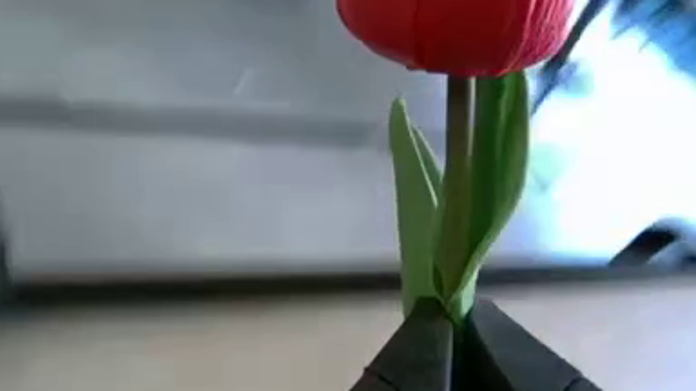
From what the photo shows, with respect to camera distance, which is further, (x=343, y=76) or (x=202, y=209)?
(x=343, y=76)

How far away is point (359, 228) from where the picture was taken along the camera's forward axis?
174.5 cm

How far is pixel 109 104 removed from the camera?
1.778 metres

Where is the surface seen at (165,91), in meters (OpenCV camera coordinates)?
(-0.576, -0.329, 1.920)

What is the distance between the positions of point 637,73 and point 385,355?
298.7cm

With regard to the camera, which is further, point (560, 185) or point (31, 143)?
point (560, 185)

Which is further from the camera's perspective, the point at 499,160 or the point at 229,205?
the point at 229,205

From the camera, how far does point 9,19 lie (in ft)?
6.317

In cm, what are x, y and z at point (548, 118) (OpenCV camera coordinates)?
(95.5, -36.6, 276.5)

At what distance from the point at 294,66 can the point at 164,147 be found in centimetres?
78.1

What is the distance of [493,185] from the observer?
0.336ft

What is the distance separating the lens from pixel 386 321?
0.423 metres

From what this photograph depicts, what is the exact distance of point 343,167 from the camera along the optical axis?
1.943 metres

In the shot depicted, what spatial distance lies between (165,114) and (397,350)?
1.850 m

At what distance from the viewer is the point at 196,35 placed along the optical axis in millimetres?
2244

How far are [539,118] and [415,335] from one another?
282.0cm

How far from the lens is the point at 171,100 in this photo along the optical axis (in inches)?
74.73

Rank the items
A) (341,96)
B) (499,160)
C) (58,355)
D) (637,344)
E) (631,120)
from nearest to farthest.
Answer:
(499,160) < (58,355) < (637,344) < (341,96) < (631,120)

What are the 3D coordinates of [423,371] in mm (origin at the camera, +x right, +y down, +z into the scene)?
(10, 23, 74)

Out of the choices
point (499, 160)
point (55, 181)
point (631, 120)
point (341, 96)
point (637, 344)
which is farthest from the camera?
point (631, 120)

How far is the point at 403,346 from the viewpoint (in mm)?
82

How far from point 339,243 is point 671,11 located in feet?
5.167

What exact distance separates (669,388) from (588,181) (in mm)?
2136
